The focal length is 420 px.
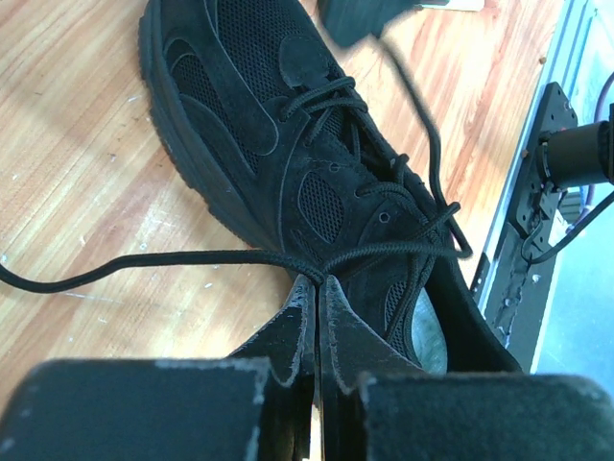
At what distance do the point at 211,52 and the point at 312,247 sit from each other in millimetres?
94

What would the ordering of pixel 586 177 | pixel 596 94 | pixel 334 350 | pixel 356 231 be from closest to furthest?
pixel 334 350 → pixel 356 231 → pixel 586 177 → pixel 596 94

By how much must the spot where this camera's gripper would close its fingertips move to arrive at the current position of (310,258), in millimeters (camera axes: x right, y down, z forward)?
(-2, -6, 40)

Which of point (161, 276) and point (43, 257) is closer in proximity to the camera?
point (43, 257)

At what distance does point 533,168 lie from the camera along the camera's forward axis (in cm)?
42.8

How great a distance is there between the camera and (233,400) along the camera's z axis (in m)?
0.033

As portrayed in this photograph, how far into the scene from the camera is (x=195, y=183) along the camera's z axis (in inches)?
8.60

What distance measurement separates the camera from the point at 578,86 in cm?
52.6

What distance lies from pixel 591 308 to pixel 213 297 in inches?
19.50

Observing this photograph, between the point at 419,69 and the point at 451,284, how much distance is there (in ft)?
0.673

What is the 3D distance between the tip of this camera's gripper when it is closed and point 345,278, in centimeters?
3.2

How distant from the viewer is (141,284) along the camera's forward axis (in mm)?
210

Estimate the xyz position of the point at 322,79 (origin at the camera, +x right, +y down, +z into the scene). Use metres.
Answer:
(0.007, -0.068, 0.187)

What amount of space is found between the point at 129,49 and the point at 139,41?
14mm

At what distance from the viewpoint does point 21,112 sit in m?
0.187

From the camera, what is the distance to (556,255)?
45.0cm

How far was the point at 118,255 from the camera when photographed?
8.08 inches

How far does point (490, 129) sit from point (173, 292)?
33.8 centimetres

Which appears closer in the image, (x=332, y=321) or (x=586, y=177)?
(x=332, y=321)

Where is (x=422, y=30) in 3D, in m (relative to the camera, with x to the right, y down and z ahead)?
(0.099, -0.171, 0.351)

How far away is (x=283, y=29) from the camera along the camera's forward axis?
0.185 meters

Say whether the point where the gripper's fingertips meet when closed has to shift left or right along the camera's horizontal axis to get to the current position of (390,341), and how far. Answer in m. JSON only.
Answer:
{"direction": "right", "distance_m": 0.033}

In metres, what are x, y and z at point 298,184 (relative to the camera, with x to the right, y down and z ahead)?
(-0.003, -0.020, 0.179)

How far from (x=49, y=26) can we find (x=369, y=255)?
18.1cm

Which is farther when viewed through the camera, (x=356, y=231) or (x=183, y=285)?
(x=183, y=285)

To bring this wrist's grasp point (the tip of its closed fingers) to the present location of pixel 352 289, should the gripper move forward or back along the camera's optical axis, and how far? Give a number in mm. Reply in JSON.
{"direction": "forward", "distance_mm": 32}

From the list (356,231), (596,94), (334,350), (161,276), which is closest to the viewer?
(334,350)
